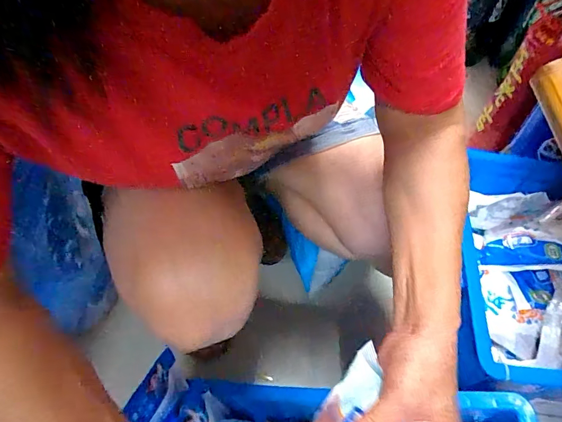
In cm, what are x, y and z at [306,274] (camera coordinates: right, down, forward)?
(4.3, 10.5, 63.7)

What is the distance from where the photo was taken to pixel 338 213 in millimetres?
473

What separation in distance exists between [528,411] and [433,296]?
159mm

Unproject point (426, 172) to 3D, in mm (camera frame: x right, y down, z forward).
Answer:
(130, -34, 338)

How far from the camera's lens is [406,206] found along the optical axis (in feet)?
1.127

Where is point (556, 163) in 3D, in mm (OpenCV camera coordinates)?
(390, -68, 529)

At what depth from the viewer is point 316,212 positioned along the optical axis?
50.8 cm

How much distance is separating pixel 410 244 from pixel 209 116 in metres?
0.195

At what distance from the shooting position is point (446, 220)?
324 millimetres

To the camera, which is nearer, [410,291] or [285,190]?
[410,291]

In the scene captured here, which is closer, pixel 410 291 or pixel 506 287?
pixel 410 291

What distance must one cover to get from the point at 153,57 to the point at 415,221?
24.1 cm

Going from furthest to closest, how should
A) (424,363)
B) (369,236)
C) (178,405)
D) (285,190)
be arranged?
1. (285,190)
2. (369,236)
3. (178,405)
4. (424,363)

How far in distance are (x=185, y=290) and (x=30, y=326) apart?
11.6cm

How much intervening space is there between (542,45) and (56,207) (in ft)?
2.342

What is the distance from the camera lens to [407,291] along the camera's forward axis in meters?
0.318

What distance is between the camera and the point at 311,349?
628mm

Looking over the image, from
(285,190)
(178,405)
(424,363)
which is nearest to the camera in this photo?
(424,363)

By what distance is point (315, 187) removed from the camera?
49.3 cm

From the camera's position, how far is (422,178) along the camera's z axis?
1.112ft

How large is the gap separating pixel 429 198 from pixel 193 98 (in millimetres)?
211

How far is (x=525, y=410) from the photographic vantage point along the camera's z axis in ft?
1.125

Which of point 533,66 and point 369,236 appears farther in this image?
point 533,66
